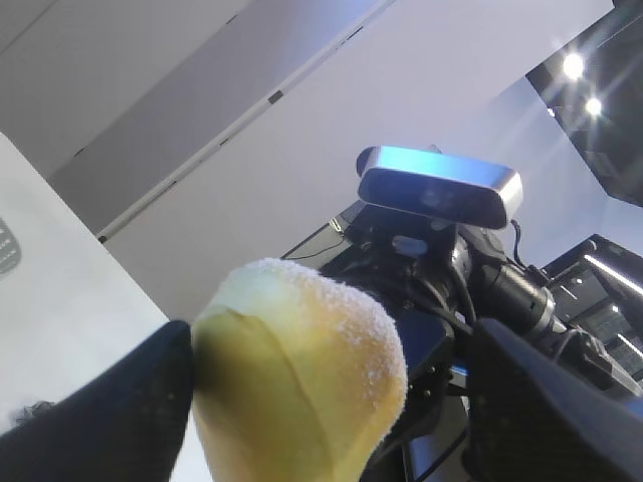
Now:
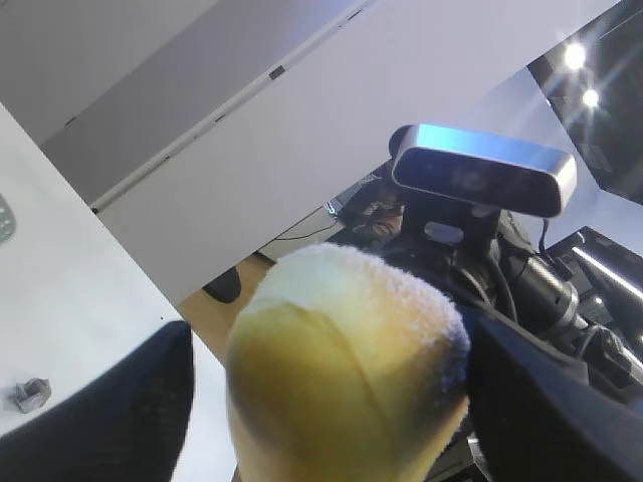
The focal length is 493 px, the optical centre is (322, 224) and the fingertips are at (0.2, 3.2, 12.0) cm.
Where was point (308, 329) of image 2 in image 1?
[245, 331]
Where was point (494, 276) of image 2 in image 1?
[456, 284]
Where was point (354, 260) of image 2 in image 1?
[288, 272]
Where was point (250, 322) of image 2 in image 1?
[201, 327]
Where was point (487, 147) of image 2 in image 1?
[439, 166]
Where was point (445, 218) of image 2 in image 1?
[409, 232]
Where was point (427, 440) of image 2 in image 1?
[360, 428]
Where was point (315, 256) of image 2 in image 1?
[257, 270]
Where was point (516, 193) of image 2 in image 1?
[465, 207]
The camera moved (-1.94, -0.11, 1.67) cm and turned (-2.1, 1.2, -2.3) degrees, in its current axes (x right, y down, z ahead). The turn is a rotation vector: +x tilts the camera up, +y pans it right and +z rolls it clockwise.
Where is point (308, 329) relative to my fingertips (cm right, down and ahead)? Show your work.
Match in image 1: (245, 331)
Lens distortion: small
Without the rotation = (245, 331) rotated by (2.1, -1.2, 2.3) degrees = (231, 309)
Shift in x = 231 − 308 = -77 px
Pixels from centre = 231 − 322 = -91 px
Depth = (focal length × move right − pixels from centre × move ahead) ÷ shift = (493 × (-1.94) − (-91) × 1.67) ÷ (-77) = (-956.42 − (-151.97)) ÷ (-77) = -804.45 ÷ (-77) = 10.4 cm
Right of the camera = (x − centre x) × depth ÷ focal length = (308 − 322) × 10.4 ÷ 493 = -0.3 cm
Down from the camera = (y − centre y) × depth ÷ focal length = (329 − 224) × 10.4 ÷ 493 = 2.2 cm
From the fingertips = (right, down, depth) − fingertips = (-0.3, 2.2, 10.4) − (0.2, 3.2, 12.0) = (-0.5, -1.0, -1.6) cm
If I closed now, would that point be between the fingertips? maybe
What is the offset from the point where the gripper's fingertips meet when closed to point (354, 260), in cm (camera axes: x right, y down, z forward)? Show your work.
Match in image 1: (288, 272)
Lens distortion: small
Without the rotation = (288, 272) rotated by (2.1, -1.2, 2.3) degrees = (276, 252)
Shift in x = 276 − 354 = -78 px
Pixels from centre = 276 − 322 = -46 px
Depth = (focal length × move right − pixels from centre × move ahead) ÷ shift = (493 × (-1.94) − (-46) × 1.67) ÷ (-78) = (-956.42 − (-76.82)) ÷ (-78) = -879.6 ÷ (-78) = 11.3 cm
Right of the camera = (x − centre x) × depth ÷ focal length = (354 − 322) × 11.3 ÷ 493 = 0.7 cm
Down from the camera = (y − centre y) × depth ÷ focal length = (260 − 224) × 11.3 ÷ 493 = 0.8 cm
From the fingertips = (right, down, depth) − fingertips = (0.7, 0.8, 11.3) − (0.2, 3.2, 12.0) = (0.5, -2.4, -0.7) cm
If I closed now, would that point be between the fingertips? no
